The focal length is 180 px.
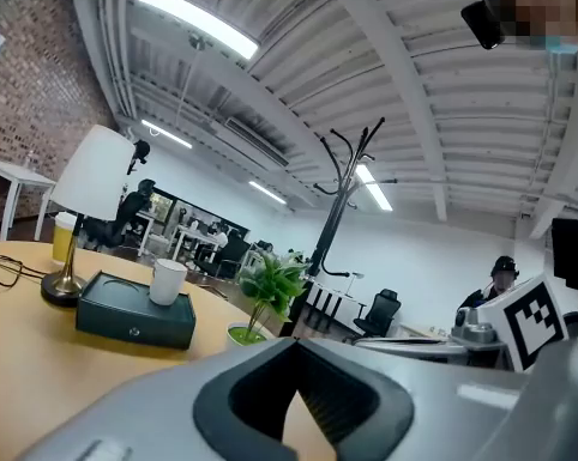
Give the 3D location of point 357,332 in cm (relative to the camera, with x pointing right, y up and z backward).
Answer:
(134.0, -195.9, -307.8)

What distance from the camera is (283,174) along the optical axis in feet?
14.439

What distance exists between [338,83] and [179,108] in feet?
8.158

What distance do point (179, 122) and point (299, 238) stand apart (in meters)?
4.188

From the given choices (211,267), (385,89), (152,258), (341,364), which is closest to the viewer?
(341,364)

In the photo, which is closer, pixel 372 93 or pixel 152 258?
pixel 372 93

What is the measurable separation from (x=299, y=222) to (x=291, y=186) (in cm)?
113.9

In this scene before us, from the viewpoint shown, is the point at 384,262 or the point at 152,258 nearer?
the point at 152,258

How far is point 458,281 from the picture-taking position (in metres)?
2.328

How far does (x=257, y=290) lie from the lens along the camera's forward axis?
1.044ft

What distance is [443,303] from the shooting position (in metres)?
2.385

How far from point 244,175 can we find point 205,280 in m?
3.123

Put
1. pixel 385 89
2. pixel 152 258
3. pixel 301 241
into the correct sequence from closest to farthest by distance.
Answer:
pixel 385 89 < pixel 152 258 < pixel 301 241

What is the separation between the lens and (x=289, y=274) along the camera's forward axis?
331 mm

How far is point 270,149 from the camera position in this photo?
3.193 metres

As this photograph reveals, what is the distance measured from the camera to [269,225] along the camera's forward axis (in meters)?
5.355

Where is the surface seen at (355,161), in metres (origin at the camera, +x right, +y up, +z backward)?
(0.296, 0.317, -0.778)

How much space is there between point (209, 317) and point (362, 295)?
3553 millimetres

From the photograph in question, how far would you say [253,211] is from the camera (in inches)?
205.52

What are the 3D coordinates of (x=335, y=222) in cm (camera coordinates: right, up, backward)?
(18.8, 3.6, -73.6)

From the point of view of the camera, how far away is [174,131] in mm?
3893

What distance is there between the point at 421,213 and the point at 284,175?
3.145 meters

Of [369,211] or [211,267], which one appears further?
[369,211]
